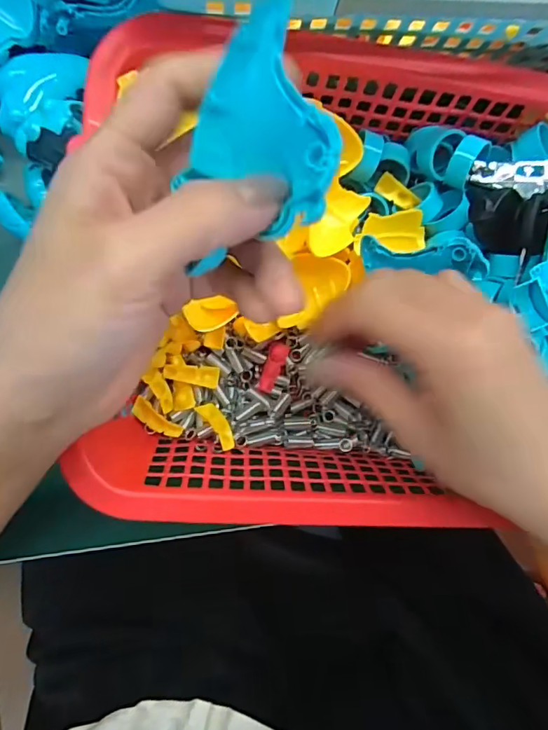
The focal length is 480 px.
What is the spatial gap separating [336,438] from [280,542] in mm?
168

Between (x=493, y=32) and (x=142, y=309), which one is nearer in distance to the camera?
(x=142, y=309)

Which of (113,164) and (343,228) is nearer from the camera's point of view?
(113,164)

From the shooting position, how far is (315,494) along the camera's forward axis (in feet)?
0.737

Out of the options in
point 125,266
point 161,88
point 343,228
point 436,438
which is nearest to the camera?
point 125,266

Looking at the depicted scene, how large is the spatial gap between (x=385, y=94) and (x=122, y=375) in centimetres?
18.9

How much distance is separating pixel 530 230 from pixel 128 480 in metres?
0.225

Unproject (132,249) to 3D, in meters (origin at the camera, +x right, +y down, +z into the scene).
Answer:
(-0.038, -0.031, 0.128)

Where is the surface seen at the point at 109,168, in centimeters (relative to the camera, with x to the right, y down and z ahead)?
(-4.9, -5.9, 14.3)

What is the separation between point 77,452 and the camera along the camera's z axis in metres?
0.208

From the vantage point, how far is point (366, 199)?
0.831ft

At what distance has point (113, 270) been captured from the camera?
0.420 feet

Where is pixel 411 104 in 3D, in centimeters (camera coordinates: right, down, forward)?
(6.9, -13.1, 24.0)

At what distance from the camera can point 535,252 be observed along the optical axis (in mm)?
236

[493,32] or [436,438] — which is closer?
[436,438]

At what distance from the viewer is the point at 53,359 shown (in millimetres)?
135

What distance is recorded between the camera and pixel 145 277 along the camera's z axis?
0.132 metres

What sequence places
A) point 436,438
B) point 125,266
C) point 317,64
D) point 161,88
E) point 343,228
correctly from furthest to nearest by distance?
point 343,228
point 317,64
point 436,438
point 161,88
point 125,266

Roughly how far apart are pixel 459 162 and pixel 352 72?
0.069 meters

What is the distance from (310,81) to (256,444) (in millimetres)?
185

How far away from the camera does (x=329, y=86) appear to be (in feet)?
0.764

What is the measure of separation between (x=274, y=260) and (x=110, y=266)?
2.24 inches

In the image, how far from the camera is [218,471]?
23.5 centimetres
